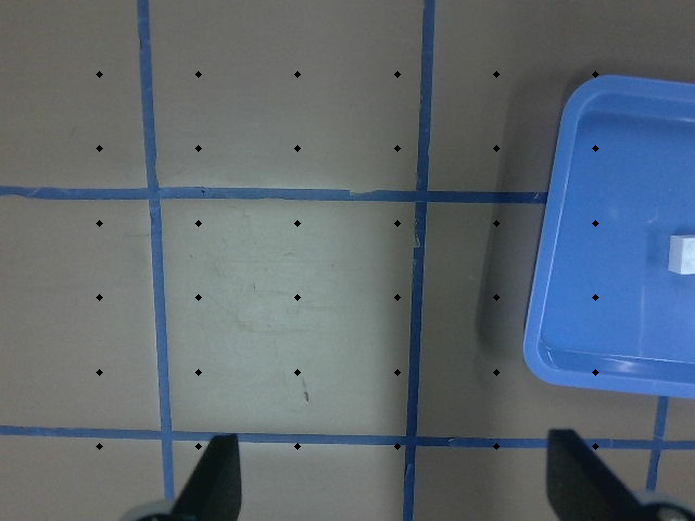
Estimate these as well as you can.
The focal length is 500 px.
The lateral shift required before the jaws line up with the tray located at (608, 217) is 215 millimetres right.
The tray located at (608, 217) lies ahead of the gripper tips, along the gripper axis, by 299 millimetres.
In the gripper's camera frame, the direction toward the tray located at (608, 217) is up.
